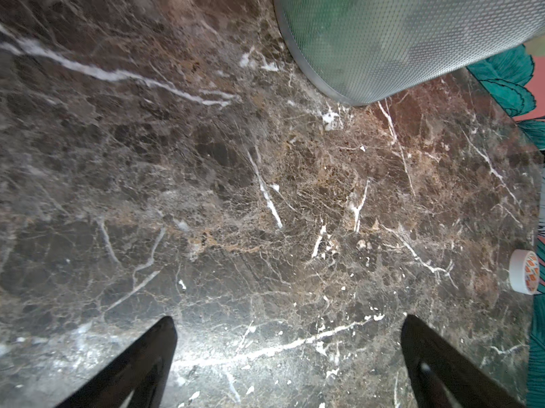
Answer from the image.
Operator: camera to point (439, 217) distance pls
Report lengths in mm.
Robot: Close to 379 mm.
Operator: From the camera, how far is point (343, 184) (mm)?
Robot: The camera is 292 mm from point (343, 184).
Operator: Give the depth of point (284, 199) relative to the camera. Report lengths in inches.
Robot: Roughly 10.1 in from the viewpoint.
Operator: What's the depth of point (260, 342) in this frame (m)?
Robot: Close to 0.245 m.
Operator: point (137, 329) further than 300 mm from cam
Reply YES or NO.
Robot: NO
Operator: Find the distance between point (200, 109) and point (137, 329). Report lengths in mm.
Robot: Straight line: 188 mm.
